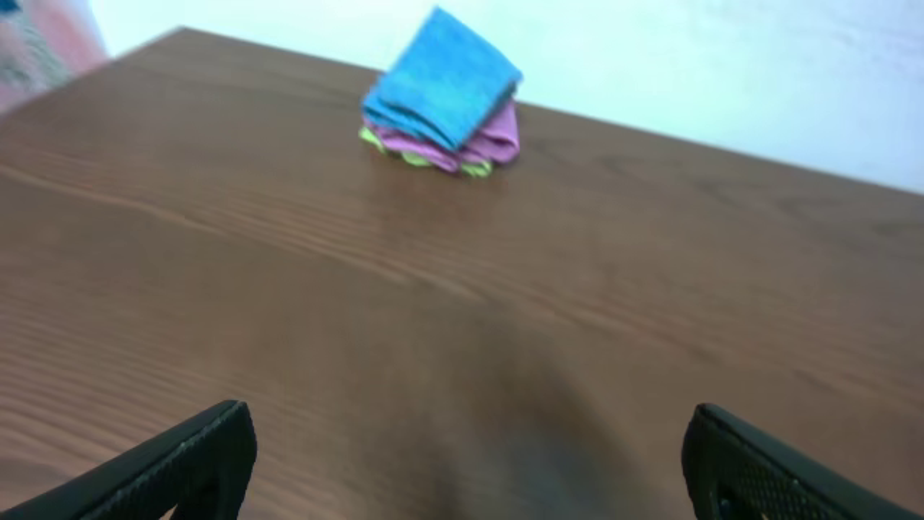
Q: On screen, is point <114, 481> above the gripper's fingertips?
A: no
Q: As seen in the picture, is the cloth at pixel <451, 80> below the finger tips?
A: no
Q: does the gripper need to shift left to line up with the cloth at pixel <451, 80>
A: yes
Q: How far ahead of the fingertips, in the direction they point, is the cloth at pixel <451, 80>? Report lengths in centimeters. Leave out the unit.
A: 40.9
